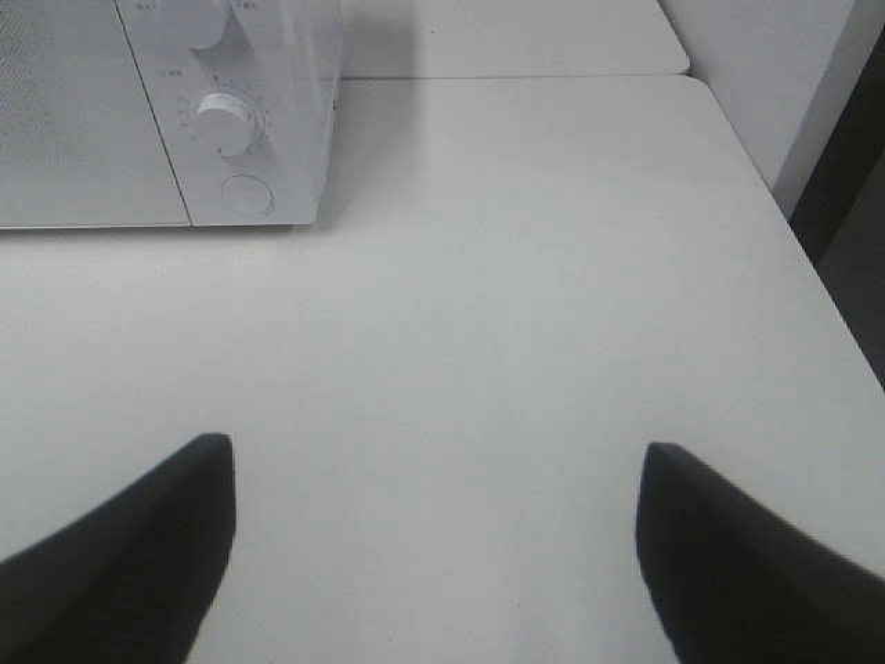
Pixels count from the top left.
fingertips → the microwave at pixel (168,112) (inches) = 15.7
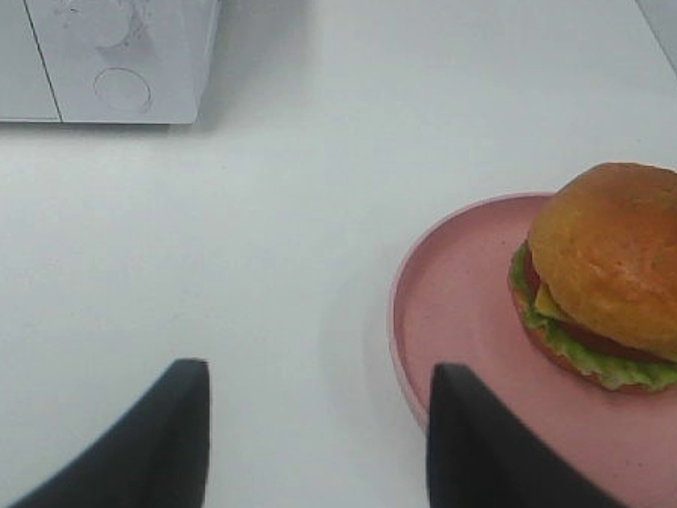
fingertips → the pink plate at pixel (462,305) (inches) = 12.4
